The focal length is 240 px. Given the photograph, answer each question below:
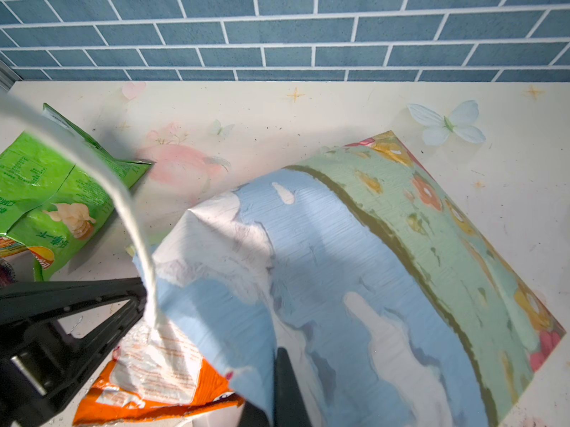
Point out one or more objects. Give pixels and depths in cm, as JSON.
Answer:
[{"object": "paper bag", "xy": [348, 259], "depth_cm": 14.0}]

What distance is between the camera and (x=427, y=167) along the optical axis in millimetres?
376

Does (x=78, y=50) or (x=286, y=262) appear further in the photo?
(x=78, y=50)

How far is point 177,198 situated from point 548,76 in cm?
64.0

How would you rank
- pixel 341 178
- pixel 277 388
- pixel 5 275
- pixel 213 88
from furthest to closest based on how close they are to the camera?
pixel 213 88, pixel 5 275, pixel 341 178, pixel 277 388

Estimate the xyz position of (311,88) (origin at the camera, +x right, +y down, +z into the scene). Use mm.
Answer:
(48, -214, 456)

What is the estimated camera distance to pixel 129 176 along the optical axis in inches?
13.84

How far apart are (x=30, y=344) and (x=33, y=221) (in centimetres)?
23.5

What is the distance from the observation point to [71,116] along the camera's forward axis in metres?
0.468

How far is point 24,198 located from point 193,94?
1.027ft

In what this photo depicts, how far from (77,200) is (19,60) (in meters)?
0.480

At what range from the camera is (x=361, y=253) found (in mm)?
143

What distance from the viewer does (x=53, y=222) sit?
272 millimetres

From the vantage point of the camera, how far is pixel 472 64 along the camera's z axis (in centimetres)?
43.2

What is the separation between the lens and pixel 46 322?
10.9 cm

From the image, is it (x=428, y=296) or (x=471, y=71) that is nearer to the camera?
(x=428, y=296)

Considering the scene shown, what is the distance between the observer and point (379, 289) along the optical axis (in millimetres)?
135

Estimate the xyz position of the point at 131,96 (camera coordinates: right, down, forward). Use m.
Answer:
(-0.312, -0.221, 0.479)
